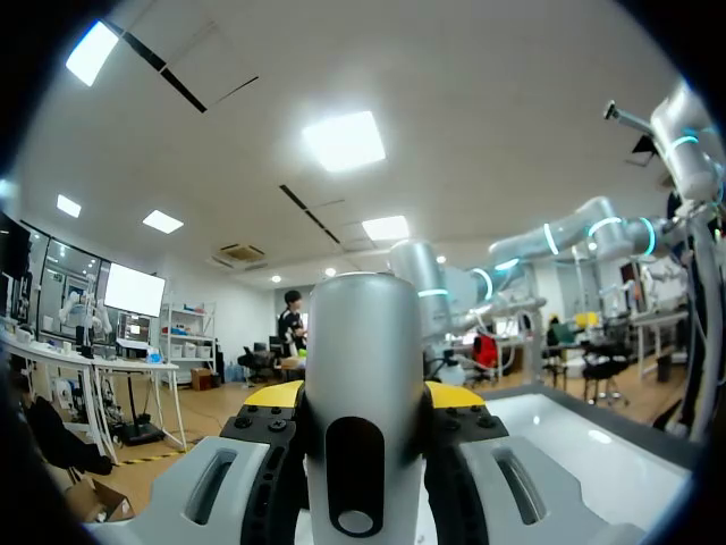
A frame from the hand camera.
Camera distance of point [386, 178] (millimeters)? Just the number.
2468
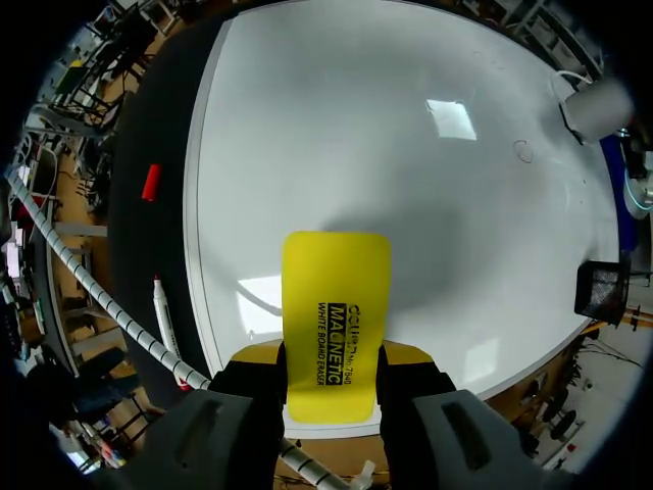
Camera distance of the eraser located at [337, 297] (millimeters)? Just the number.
88
